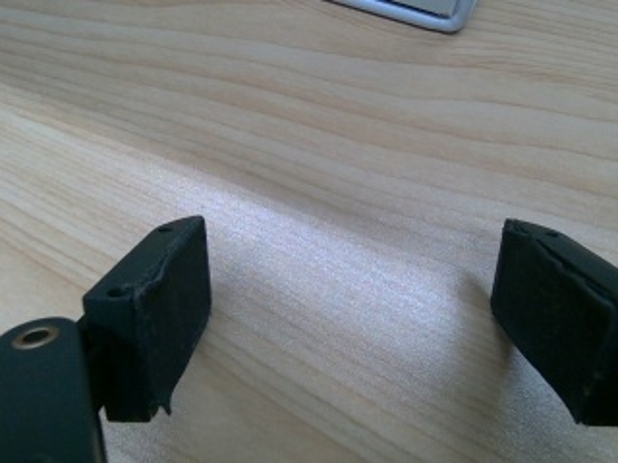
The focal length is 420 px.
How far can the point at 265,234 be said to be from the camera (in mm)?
114

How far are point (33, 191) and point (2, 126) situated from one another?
0.030 meters

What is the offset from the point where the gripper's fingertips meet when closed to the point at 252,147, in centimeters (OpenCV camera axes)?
(-2.8, -3.2, 1.6)

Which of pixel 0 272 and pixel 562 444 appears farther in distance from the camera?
pixel 0 272

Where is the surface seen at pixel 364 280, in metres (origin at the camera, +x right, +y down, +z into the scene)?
(0.014, 0.013, 0.107)

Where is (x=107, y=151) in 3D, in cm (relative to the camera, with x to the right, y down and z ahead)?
(-6.1, -2.4, 12.8)

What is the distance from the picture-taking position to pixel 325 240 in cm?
11.3

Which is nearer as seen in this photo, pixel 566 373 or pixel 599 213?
pixel 566 373

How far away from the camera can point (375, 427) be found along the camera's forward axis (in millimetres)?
91

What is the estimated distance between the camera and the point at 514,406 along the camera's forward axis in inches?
3.65

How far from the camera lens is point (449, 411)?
93mm

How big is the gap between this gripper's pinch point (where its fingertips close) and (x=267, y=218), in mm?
25

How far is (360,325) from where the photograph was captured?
102 mm

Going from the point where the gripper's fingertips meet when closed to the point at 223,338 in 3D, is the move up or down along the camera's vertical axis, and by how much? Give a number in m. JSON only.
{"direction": "down", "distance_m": 0.019}

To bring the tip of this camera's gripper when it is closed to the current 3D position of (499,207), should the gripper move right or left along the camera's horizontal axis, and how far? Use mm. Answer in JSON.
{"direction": "right", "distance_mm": 43}

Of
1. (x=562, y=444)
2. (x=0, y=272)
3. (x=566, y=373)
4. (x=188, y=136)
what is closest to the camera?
(x=566, y=373)

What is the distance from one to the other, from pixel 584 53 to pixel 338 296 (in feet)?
0.420

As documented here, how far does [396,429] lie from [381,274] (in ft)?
0.119

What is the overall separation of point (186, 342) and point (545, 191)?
10.5 cm

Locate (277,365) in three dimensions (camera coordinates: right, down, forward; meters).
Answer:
(-0.007, 0.031, 0.098)

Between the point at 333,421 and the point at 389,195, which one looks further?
the point at 389,195

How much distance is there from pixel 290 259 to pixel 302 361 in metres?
0.026

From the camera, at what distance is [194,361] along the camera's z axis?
0.099 meters

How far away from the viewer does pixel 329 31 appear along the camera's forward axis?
153mm

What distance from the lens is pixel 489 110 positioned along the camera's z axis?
0.134 meters

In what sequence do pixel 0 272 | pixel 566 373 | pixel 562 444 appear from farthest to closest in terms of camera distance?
pixel 0 272
pixel 562 444
pixel 566 373

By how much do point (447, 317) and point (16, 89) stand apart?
153 mm
